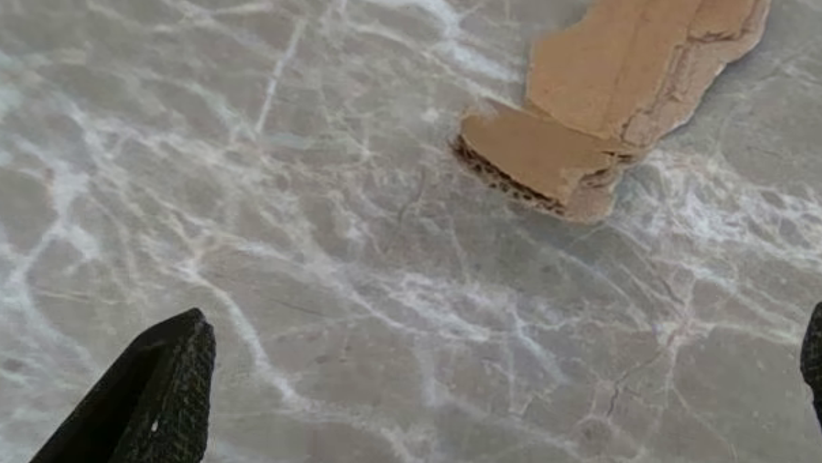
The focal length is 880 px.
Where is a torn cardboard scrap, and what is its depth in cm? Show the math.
Pixel: (625, 68)
Opposite edges: (580, 21), (689, 117)
Span in pixels = √((689 − 580)² + (117 − 21)²) = 145 px
Real span ≈ 3.3 cm
Distance = focal length × real span ÷ span in pixels = 880 × 3.3 ÷ 145 = 20.0 cm
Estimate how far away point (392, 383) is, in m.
0.174
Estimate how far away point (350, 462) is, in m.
0.169
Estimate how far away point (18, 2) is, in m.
0.212
